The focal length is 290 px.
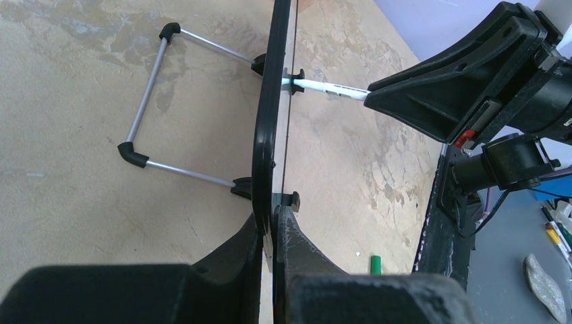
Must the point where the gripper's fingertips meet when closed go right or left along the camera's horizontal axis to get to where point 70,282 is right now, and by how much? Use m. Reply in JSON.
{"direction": "left", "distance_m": 0.017}

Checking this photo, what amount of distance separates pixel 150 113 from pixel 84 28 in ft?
0.300

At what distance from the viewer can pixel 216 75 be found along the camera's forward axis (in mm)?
319

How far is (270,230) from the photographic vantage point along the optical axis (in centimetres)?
11.2

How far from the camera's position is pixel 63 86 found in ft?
0.751

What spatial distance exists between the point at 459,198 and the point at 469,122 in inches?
14.20

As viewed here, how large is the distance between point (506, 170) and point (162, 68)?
506 millimetres

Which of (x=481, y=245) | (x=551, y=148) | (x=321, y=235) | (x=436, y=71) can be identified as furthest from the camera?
(x=481, y=245)

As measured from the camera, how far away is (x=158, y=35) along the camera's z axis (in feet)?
0.961

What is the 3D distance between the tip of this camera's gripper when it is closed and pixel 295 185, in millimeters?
185

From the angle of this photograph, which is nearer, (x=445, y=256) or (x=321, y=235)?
(x=321, y=235)

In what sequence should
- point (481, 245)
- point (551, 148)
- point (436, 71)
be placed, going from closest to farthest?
1. point (436, 71)
2. point (551, 148)
3. point (481, 245)

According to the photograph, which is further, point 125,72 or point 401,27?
point 401,27

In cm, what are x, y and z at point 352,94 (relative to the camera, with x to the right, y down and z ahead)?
(5.8, -6.5, 26.9)

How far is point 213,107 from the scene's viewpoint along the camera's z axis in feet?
0.996

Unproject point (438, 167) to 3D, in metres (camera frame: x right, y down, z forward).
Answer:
(0.283, 0.004, 0.552)

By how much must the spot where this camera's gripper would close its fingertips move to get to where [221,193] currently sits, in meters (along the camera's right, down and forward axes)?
(-0.058, 0.002, 0.129)

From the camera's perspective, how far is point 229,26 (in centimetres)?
35.7

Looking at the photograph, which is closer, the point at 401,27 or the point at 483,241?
the point at 483,241

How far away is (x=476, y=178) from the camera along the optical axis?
508mm

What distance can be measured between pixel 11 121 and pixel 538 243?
97.2 centimetres

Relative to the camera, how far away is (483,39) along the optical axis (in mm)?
221

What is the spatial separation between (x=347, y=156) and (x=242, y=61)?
187 mm

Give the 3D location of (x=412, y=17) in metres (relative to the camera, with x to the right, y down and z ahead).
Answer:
(0.284, -0.343, 0.667)

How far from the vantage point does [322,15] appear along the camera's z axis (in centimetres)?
49.2

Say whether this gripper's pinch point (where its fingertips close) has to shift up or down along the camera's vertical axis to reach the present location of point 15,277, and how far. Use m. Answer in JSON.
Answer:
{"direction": "down", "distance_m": 0.045}

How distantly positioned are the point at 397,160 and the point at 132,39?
0.400m
